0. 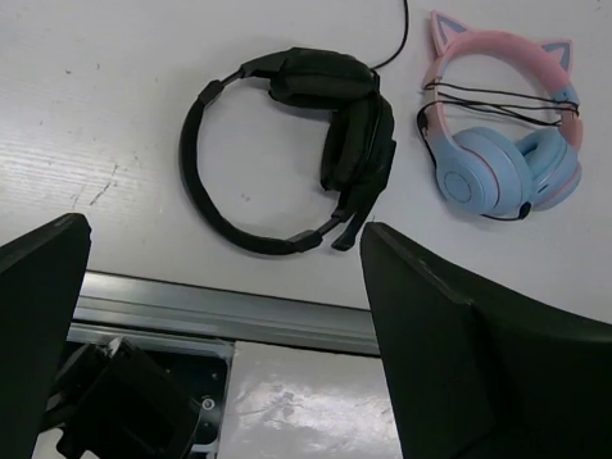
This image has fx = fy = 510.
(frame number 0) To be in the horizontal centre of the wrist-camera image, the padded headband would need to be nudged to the left.
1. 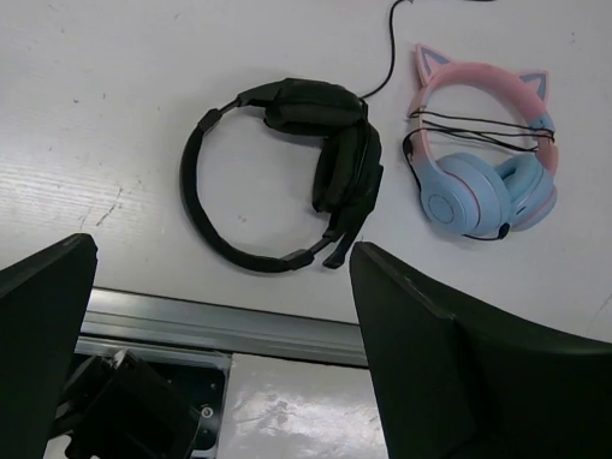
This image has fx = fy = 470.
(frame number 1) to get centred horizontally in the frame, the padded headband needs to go left.
